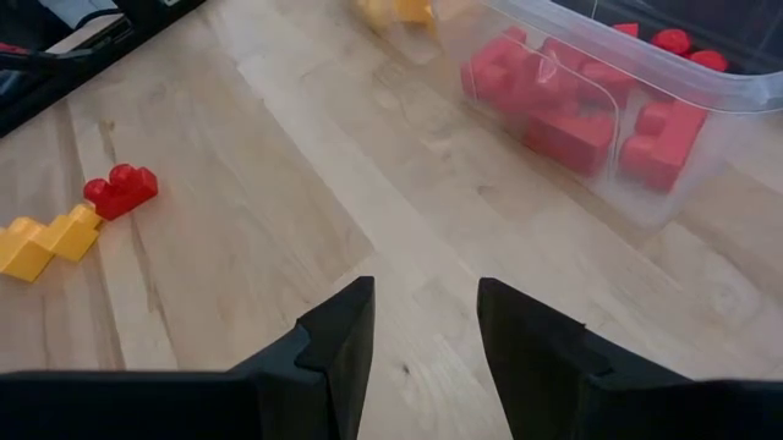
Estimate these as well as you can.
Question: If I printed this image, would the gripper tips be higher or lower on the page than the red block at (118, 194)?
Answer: In the image, the gripper tips appear lower than the red block at (118, 194).

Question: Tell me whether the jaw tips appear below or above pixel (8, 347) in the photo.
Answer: The jaw tips appear above pixel (8, 347) in the photo.

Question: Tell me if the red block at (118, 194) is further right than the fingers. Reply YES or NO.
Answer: NO

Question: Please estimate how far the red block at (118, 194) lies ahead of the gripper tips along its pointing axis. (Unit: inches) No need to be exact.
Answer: Still 12 inches.

